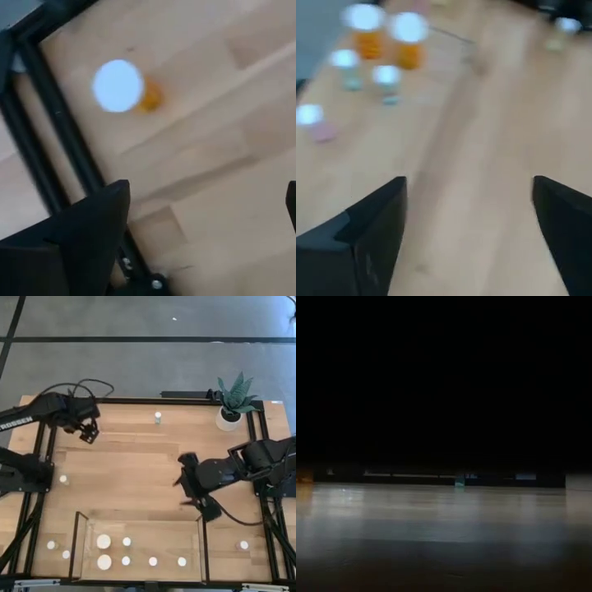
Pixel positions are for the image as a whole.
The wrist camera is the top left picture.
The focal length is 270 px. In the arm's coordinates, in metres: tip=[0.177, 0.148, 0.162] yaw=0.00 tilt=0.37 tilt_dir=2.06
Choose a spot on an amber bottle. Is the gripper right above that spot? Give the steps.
Amber bottle: pixel (123, 86)
Going straight down, the gripper lands at: (223, 165)
Offset right in the picture ≈ -0.082 m
Offset up in the picture ≈ 0.072 m
Picture right, in the arm's axes = (cos(yaw), sin(yaw)) = (cos(0.00), sin(0.00)) = (1.000, 0.000)
Picture up, in the arm's axes = (-sin(yaw), cos(yaw)) = (0.000, 1.000)
Move = offset right × picture right + offset up × picture up = -0.082 × (1.000, 0.000) + 0.072 × (0.000, 1.000) = (-0.082, 0.072) m
Target = tip + move = (0.177, 0.148) + (-0.082, 0.072) = (0.095, 0.220) m
Distance to move = √((-0.082)² + 0.072²) = 0.109 m
Lined up (within 0.02 m)? 0.109 ≥ 0.02, so no
